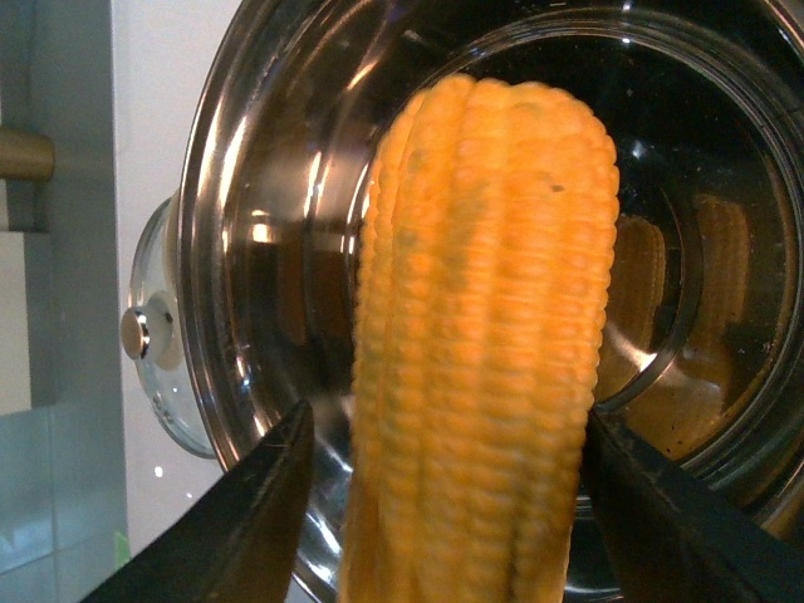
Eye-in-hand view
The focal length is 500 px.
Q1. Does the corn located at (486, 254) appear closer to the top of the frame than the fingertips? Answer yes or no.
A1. Yes.

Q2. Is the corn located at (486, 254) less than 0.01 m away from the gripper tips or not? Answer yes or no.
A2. No.

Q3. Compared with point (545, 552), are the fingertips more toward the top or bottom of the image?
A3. Top.

